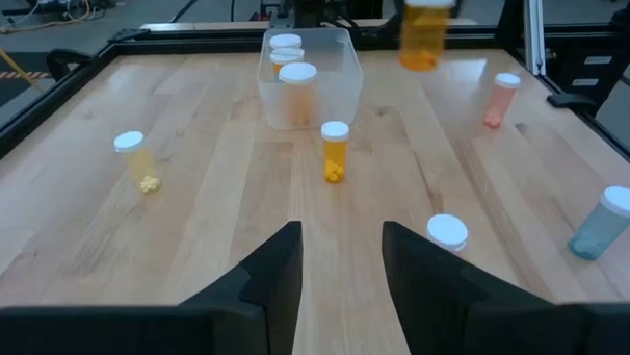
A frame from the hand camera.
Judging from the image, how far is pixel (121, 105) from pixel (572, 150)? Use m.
0.588 metres

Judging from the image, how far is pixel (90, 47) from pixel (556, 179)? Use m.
3.571 metres

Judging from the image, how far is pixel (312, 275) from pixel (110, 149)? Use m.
0.301 metres

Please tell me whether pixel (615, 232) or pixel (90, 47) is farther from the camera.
pixel (90, 47)

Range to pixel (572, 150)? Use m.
0.384 metres

